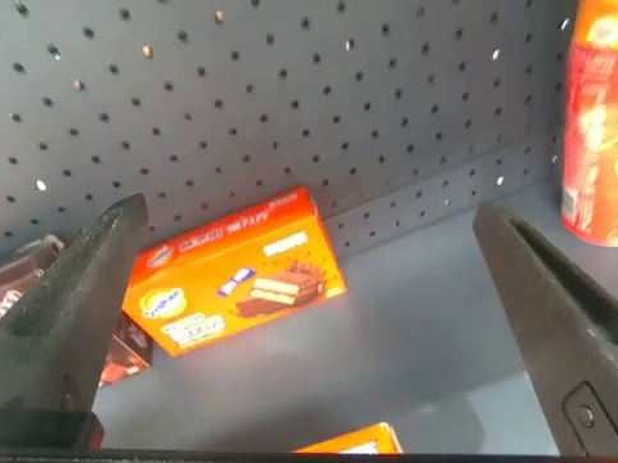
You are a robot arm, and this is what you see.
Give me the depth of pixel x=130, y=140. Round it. 11 inches
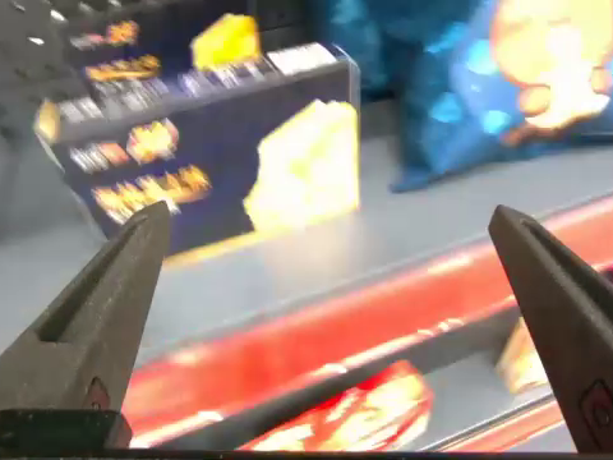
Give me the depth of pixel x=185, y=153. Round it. 9 inches
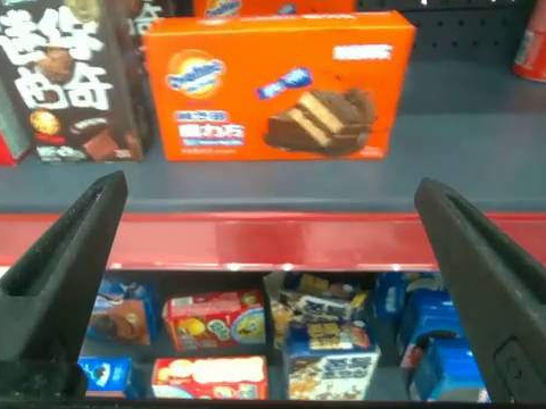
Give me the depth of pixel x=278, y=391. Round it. 21 inches
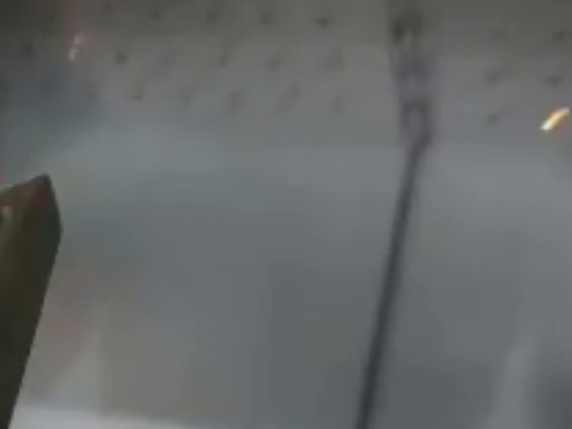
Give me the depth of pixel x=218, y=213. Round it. 18 inches
